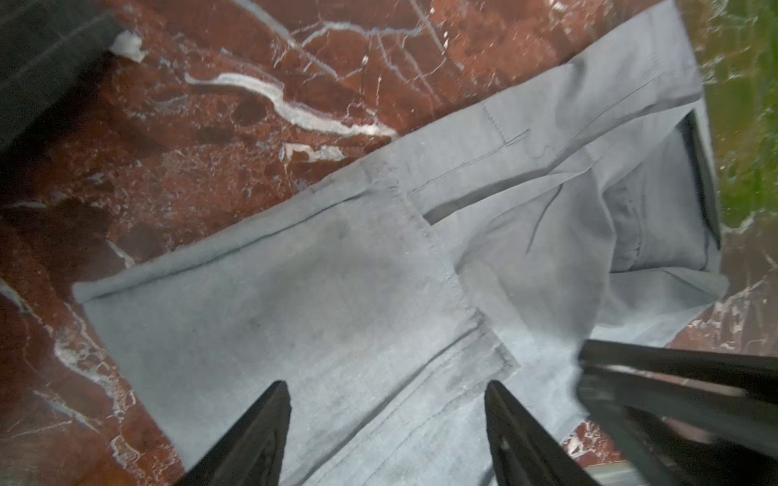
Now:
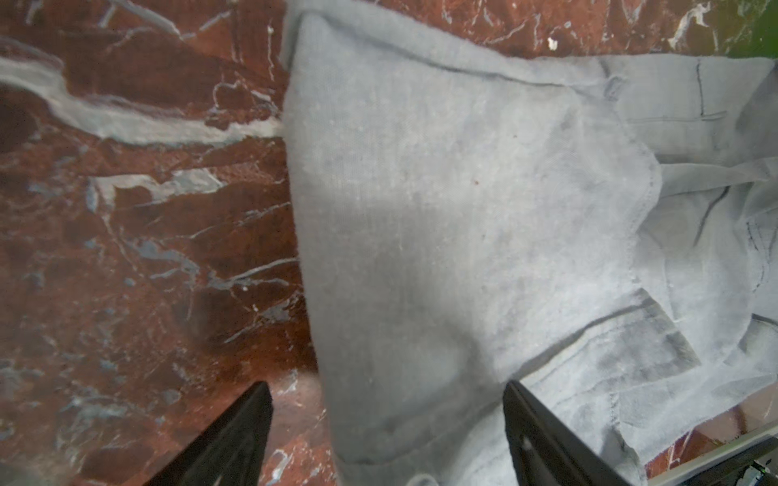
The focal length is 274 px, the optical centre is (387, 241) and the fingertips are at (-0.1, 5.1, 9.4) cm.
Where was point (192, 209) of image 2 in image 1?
[326, 168]
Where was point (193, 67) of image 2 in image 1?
[340, 93]
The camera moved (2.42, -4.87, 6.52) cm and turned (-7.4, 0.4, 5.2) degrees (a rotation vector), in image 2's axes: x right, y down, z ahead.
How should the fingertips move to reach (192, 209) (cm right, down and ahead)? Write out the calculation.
Same point in image 1: (326, 168)
Lens distortion: small
Without the rotation = (326, 168) rotated by (7.4, -0.4, -5.2) degrees = (313, 135)
Shift in x = 313 − 192 = 121 px
Pixels from centre = 313 − 387 = -74 px
Depth = (focal length × move right − pixels from centre × move ahead) / shift = (274 × 2.42 − (-74) × 6.52) / 121 = (663.08 − (-482.48)) / 121 = 1145.56 / 121 = 9.5 cm
Right of the camera = (x − centre x) × depth / focal length = (192 − 387) × 9.5 / 274 = -6.8 cm
Down from the camera = (y − centre y) × depth / focal length = (209 − 241) × 9.5 / 274 = -1.1 cm
From the fingertips = (right, down, depth) − fingertips = (-6.8, -1.1, 9.5) − (-0.1, 5.1, 9.4) = (-6.7, -6.2, 0.1) cm
If I closed now, would that point be between the fingertips? no
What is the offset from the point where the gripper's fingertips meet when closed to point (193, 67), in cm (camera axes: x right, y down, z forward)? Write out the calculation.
Same point in image 1: (340, 93)
Lens distortion: small
Without the rotation = (340, 93) rotated by (7.4, -0.4, -5.2) degrees = (318, 49)
Shift in x = 318 − 193 = 125 px
Pixels from centre = 318 − 387 = -69 px
Depth = (focal length × move right − pixels from centre × move ahead) / shift = (274 × 2.42 − (-69) × 6.52) / 125 = (663.08 − (-449.88)) / 125 = 1112.96 / 125 = 8.9 cm
Right of the camera ≈ -6.3 cm
Down from the camera ≈ -5.3 cm
From the fingertips = (right, down, depth) − fingertips = (-6.3, -5.3, 8.9) − (-0.1, 5.1, 9.4) = (-6.2, -10.4, -0.5) cm
If I closed now, would that point be between the fingertips? no
